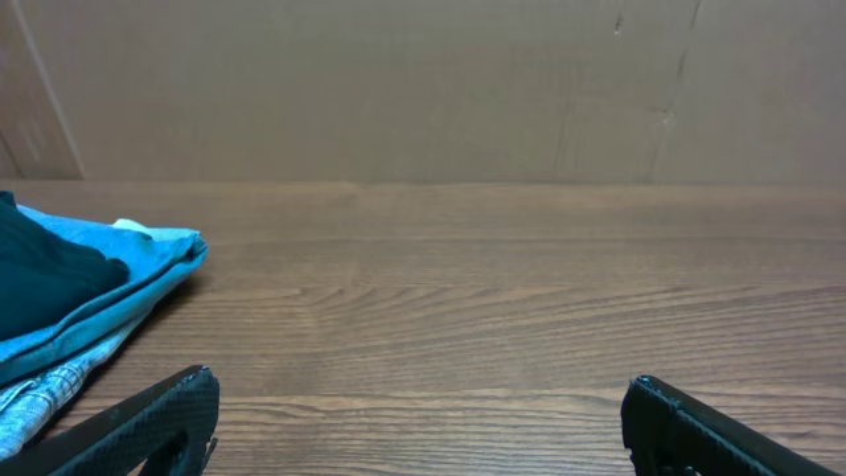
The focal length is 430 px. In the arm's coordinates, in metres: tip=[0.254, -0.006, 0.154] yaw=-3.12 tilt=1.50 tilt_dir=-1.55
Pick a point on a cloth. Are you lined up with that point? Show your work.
Cloth: at (57, 273)
Spot straight below the gripper: below the picture
Offset right in the picture ≈ -0.246 m
Offset up in the picture ≈ 0.170 m
Picture right, in the arm's axes = (cos(yaw), sin(yaw)) = (cos(-3.12), sin(-3.12)) = (-1.000, -0.022)
Picture up, in the arm's axes = (-sin(yaw), cos(yaw)) = (0.022, -1.000)
Move = offset right · picture right + offset up · picture up = -0.246 · (-1.000, -0.022) + 0.170 · (0.022, -1.000) = (0.250, -0.165) m
Target = tip + move = (0.254, -0.006) + (0.250, -0.165) = (0.504, -0.171) m
Distance to move = √(0.250² + (-0.165)²) = 0.300 m
Lined up (within 0.02 m)? 0.300 ≥ 0.02, so no
